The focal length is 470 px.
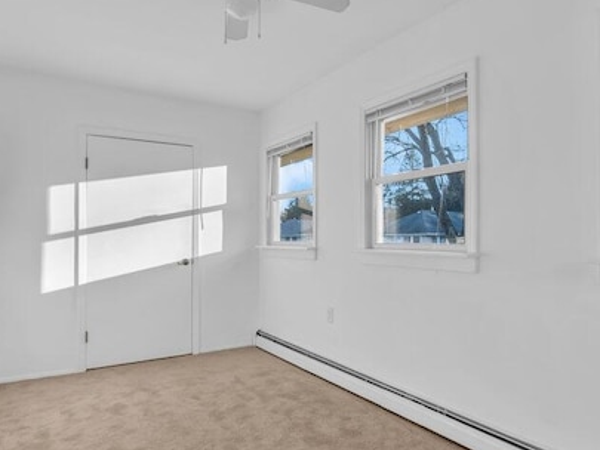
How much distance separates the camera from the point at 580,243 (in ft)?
6.62

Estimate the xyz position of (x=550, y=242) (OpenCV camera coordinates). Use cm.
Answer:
(117, 8, 215)

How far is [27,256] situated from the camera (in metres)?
3.76

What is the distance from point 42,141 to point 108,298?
54.4 inches

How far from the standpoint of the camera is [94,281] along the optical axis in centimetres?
401

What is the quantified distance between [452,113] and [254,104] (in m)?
2.33

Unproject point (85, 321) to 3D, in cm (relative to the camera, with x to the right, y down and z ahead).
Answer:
(-178, 81, 396)

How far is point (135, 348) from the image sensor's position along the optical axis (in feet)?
13.7

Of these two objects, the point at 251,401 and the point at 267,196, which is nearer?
the point at 251,401

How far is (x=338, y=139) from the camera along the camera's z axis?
145 inches

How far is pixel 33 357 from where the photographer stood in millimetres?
3753

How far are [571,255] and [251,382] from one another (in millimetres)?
2436

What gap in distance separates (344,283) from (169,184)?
1920 millimetres

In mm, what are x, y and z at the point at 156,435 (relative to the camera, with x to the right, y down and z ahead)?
(-805, 1186, 2645)

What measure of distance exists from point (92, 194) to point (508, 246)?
10.8ft

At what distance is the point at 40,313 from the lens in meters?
3.79

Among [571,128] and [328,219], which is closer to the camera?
[571,128]

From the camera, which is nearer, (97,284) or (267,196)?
(97,284)

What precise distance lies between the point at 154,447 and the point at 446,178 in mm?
2244

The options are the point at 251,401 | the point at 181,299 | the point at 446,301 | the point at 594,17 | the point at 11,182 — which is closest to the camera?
the point at 594,17

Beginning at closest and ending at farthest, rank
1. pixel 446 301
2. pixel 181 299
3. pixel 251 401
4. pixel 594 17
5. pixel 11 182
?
pixel 594 17
pixel 446 301
pixel 251 401
pixel 11 182
pixel 181 299

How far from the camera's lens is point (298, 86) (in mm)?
4115

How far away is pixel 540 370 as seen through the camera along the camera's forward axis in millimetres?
2158
